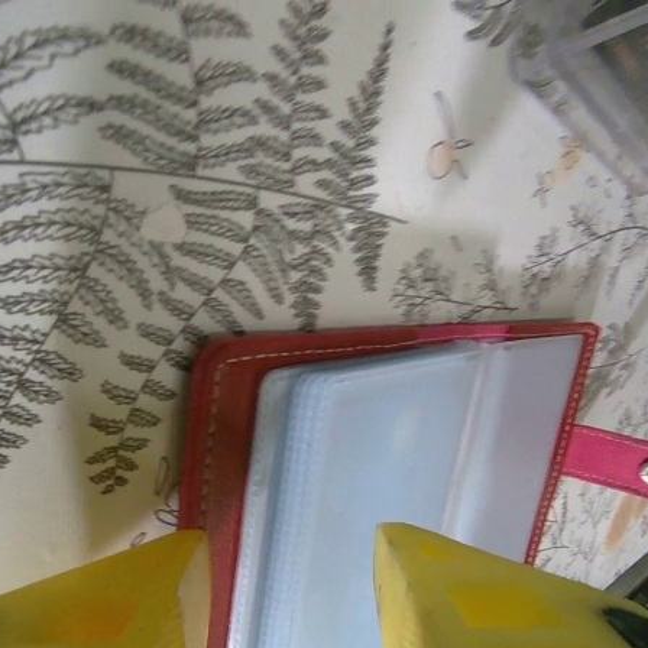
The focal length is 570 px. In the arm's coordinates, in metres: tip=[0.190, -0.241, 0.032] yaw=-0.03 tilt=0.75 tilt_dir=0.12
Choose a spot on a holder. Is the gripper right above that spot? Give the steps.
Holder: pixel (394, 436)
Where the gripper would land: (264, 533)
Gap right in the picture ≈ 0.035 m
Gap up in the picture ≈ 0.007 m
Picture right, in the arm's axes = (cos(yaw), sin(yaw)) = (cos(-0.03), sin(-0.03)) = (1.000, -0.030)
Picture up, in the arm's axes = (-sin(yaw), cos(yaw)) = (0.030, 1.000)
Move = gap right × picture right + gap up × picture up = 0.035 × (1.000, -0.030) + 0.007 × (0.030, 1.000) = (0.035, 0.006) m
New position = tip + move = (0.190, -0.241) + (0.035, 0.006) = (0.225, -0.235) m
Length of the move = √(0.035² + 0.006²) = 0.036 m
Lined up (within 0.02 m)? 0.036 ≥ 0.02, so no
